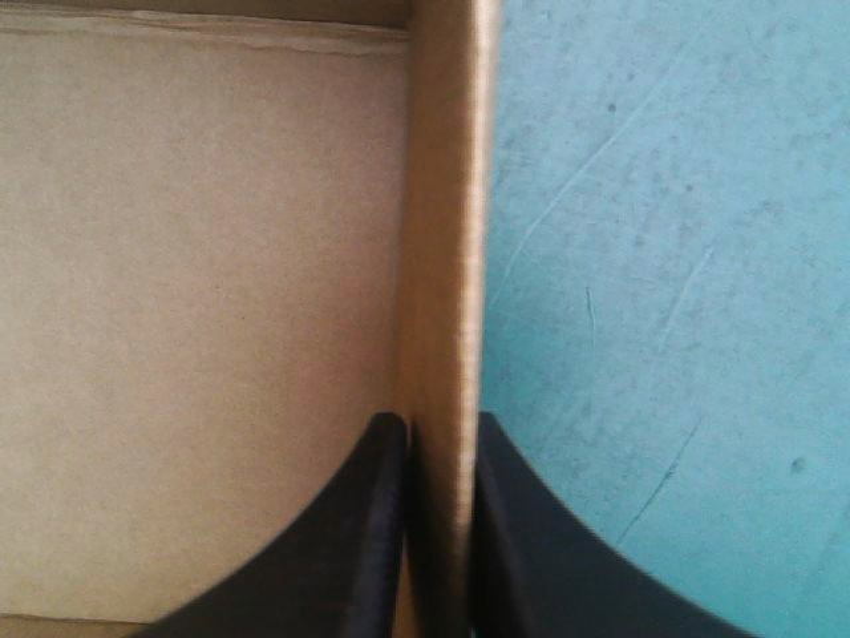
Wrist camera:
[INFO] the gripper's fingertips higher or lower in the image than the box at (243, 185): Lower
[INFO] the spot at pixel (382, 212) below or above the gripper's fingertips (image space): Above
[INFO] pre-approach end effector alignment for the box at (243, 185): Left by 53mm and up by 34mm
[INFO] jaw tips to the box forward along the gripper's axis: 83mm
